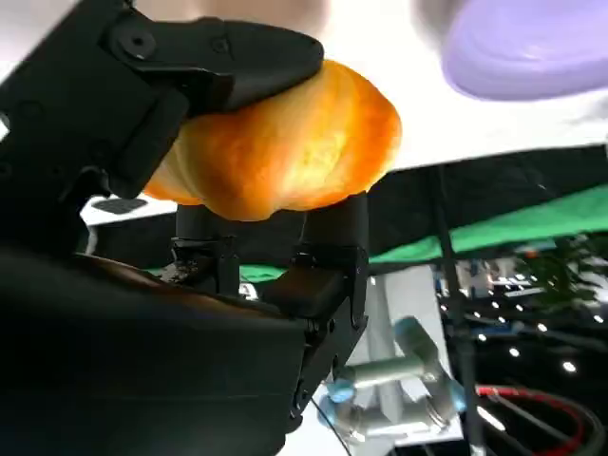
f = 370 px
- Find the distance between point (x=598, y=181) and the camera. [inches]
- Maybe 28.7in.
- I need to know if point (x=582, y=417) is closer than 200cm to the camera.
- Nope.
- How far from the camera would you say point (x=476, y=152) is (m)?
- I'd estimate 0.419m.
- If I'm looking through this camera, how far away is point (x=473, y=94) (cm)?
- I'd estimate 19.3cm.
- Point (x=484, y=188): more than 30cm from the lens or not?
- Yep.
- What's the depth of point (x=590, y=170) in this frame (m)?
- Approximately 0.716m.
